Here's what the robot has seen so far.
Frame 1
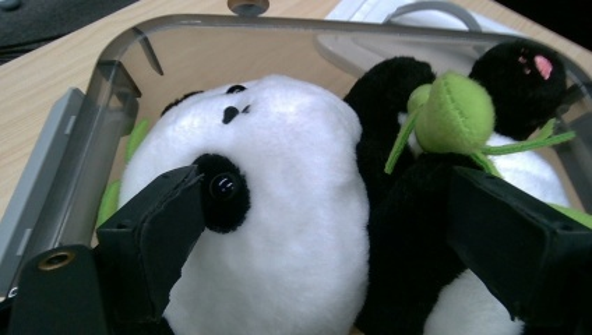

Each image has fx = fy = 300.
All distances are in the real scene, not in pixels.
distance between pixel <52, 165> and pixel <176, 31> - 0.08 m
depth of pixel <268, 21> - 0.15 m
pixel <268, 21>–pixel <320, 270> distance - 0.12 m
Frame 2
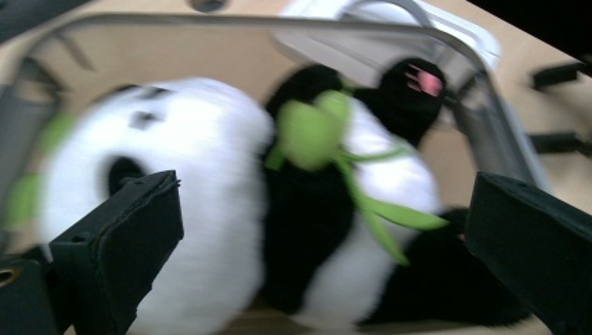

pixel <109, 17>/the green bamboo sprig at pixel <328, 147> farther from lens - pixel <109, 17>
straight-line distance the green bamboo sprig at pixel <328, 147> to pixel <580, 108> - 0.36 m
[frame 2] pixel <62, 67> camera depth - 0.16 m
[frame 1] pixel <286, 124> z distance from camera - 0.11 m
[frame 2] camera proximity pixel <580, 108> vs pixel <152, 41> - pixel <152, 41>
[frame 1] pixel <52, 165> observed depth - 0.13 m
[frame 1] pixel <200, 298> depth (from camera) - 0.10 m
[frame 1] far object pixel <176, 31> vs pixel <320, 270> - pixel <176, 31>
